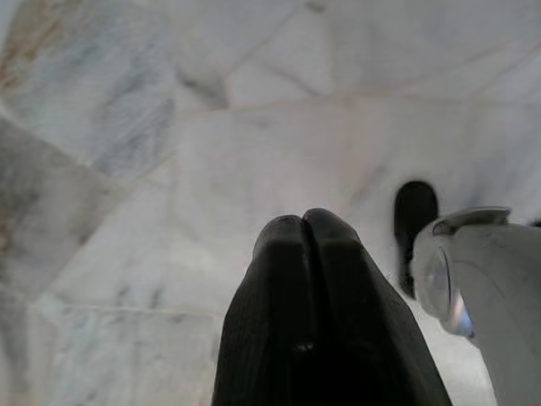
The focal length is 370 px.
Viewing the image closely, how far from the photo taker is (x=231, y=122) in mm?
669

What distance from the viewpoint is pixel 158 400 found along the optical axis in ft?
2.406

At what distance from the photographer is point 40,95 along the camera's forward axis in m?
0.777

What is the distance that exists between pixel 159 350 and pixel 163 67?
0.544m

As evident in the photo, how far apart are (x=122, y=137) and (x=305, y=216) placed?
2.297ft

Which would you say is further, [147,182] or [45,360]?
[45,360]

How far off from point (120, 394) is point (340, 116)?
2.289 ft

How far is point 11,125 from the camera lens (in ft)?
2.633

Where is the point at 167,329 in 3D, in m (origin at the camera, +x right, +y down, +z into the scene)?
(-0.200, 0.247, 0.717)

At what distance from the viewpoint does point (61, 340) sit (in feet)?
2.579

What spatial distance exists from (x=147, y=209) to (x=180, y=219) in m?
0.072

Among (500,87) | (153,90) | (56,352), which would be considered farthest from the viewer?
(56,352)

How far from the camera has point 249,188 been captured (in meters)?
0.671

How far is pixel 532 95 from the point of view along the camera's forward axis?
58.5cm

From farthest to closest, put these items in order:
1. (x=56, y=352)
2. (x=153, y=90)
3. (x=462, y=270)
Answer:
1. (x=56, y=352)
2. (x=153, y=90)
3. (x=462, y=270)

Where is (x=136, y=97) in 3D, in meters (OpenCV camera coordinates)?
(-0.256, -0.200, 0.705)

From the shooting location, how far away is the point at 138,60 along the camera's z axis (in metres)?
0.701

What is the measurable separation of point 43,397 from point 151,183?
0.545 meters

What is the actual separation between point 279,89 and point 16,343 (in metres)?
0.787

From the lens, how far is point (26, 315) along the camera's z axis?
80.8 centimetres

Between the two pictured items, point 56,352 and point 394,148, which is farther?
point 56,352

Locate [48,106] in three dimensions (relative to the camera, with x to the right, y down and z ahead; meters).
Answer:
(-0.462, -0.200, 0.771)
